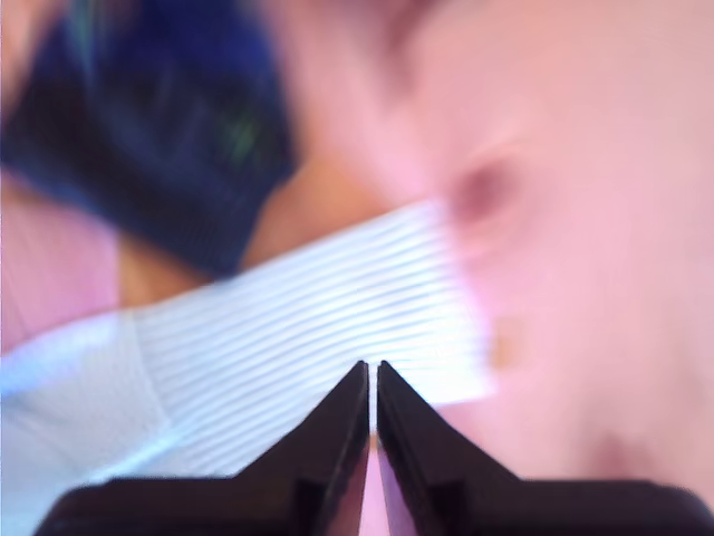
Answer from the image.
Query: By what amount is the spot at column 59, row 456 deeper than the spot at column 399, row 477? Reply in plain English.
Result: I'd say 2.2 inches.
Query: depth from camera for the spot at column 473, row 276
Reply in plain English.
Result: The spot at column 473, row 276 sits about 7.0 inches away.
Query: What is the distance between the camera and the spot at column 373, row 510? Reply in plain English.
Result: Looks like 6.8 inches.
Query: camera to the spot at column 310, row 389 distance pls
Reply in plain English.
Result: 6.5 inches, roughly.
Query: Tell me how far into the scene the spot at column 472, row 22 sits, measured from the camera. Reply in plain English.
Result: 6.7 inches.
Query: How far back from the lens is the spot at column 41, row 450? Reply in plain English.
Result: 5.8 inches.
